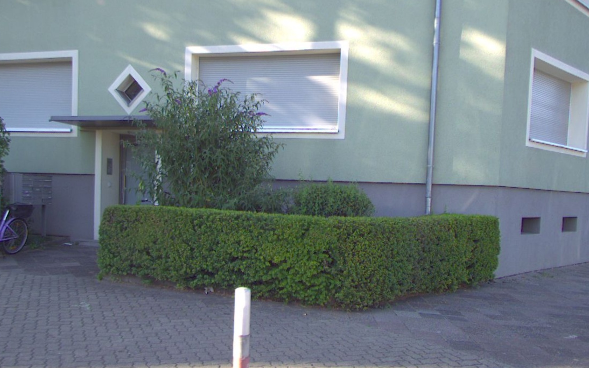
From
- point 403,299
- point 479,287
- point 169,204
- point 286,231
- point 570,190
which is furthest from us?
point 570,190

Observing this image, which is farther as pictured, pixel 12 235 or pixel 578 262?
pixel 578 262

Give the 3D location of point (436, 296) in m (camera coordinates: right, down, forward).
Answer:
(1.98, 1.53, 7.66)

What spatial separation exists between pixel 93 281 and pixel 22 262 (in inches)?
76.1

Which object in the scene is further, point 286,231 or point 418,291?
point 418,291

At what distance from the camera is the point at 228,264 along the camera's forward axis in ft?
21.7

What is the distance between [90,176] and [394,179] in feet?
20.1

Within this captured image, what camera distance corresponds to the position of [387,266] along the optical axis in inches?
269

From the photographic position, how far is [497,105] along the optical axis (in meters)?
9.77

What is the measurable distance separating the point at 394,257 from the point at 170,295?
286 cm

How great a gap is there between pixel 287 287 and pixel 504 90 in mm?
5645

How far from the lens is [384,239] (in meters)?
6.86

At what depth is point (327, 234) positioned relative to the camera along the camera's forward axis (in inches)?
252

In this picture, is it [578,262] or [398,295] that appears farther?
[578,262]

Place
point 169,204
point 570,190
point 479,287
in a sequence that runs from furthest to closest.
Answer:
point 570,190, point 479,287, point 169,204

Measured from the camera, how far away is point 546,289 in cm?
894

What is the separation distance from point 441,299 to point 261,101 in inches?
157

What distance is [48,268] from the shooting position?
7.76 m

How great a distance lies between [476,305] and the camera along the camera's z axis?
7.31 metres

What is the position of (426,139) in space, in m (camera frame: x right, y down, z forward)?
(2.29, -0.75, 9.78)

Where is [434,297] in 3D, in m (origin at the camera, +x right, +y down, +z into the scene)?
(1.93, 1.53, 7.60)

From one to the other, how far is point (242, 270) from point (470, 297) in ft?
11.2

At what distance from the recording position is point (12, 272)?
731 cm
